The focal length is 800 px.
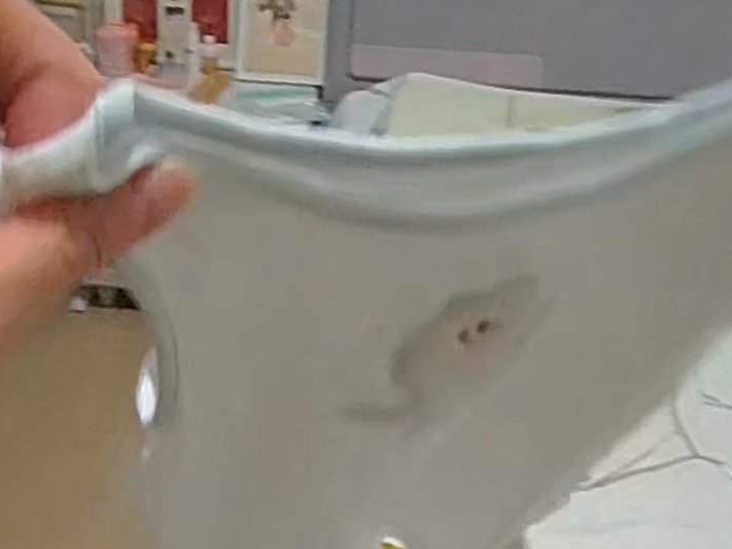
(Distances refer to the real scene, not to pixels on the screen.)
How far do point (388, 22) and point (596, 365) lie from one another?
1.47 m

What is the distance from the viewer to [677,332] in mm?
284

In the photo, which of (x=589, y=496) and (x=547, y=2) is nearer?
(x=589, y=496)

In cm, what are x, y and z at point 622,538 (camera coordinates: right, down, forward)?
(24.7, 26.0, 83.1)

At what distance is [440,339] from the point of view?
24.3 centimetres

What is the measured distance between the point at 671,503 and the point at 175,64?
1.34 m

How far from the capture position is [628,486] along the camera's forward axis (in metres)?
0.87

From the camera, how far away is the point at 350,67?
1717 mm

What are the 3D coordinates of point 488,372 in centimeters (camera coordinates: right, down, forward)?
(3.9, 3.3, 27.6)

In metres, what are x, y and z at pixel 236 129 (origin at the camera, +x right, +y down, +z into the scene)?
(-0.027, -0.030, 0.164)

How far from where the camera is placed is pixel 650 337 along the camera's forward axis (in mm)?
285

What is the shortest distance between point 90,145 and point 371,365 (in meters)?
0.12

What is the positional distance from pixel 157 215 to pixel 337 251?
2.21 inches

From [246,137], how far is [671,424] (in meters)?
0.87

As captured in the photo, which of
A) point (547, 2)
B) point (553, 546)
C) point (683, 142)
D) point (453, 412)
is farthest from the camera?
point (547, 2)

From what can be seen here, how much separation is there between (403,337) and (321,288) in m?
0.03

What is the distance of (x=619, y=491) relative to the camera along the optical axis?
0.87 meters

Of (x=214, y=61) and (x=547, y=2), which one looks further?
(x=214, y=61)

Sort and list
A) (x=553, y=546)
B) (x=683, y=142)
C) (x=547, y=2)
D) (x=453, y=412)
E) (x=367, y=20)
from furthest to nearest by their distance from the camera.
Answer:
(x=367, y=20) > (x=547, y=2) > (x=553, y=546) > (x=453, y=412) > (x=683, y=142)

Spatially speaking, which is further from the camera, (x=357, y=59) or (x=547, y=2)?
(x=357, y=59)

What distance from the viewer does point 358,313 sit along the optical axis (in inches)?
8.87

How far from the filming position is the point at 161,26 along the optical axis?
1.74m

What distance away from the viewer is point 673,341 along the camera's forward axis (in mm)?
290
